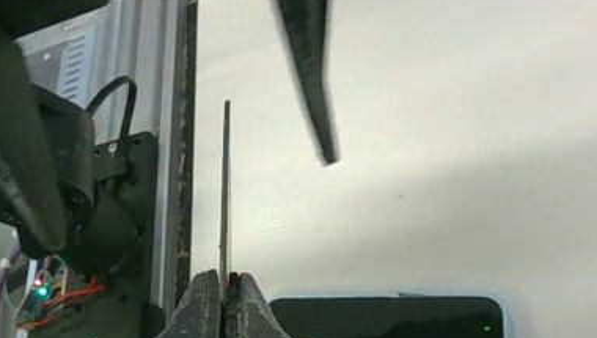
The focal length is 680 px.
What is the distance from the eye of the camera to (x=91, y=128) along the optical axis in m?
0.445

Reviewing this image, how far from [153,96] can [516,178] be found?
0.310 m

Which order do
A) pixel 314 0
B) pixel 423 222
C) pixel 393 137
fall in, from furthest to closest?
pixel 393 137 → pixel 423 222 → pixel 314 0

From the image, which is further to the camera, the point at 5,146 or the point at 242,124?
the point at 242,124

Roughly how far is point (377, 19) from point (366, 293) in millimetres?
228

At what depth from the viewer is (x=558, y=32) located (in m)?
0.484

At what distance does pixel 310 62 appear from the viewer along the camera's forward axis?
0.192m

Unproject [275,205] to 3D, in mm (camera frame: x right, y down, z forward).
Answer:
(-18, 26, 486)

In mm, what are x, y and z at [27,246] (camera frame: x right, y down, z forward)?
(-179, 51, 431)

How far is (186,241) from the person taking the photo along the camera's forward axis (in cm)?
49.9

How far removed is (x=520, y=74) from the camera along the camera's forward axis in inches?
18.74

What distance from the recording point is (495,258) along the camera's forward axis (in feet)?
1.358

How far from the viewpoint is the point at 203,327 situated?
0.349 feet

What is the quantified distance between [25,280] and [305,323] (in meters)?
0.243

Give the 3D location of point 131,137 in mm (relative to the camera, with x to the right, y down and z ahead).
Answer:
(-140, -26, 558)

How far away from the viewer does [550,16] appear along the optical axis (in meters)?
0.492

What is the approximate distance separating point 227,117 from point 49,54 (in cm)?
25.5

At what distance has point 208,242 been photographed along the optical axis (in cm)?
50.0

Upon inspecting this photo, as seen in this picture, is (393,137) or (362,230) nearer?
(362,230)

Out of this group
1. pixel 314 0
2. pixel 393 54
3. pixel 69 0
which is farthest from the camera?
pixel 393 54

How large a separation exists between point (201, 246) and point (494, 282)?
0.666 feet

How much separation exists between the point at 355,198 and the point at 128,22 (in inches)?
12.67
